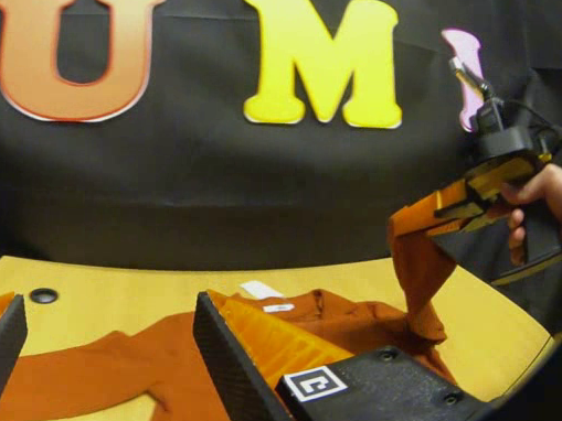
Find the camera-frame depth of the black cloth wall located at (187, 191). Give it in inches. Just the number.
23.5
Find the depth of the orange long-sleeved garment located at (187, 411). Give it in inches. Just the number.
13.3
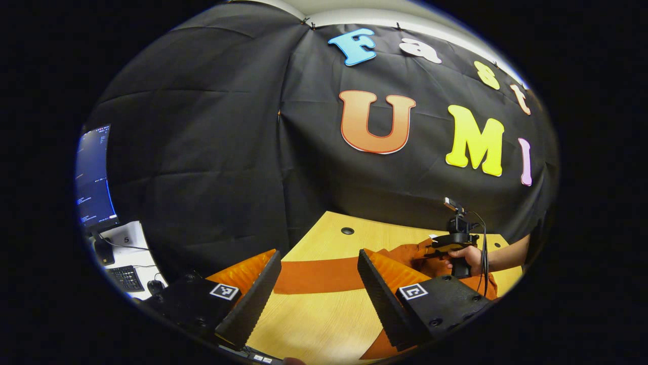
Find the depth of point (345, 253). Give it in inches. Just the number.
18.1
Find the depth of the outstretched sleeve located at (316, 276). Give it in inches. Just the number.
13.9
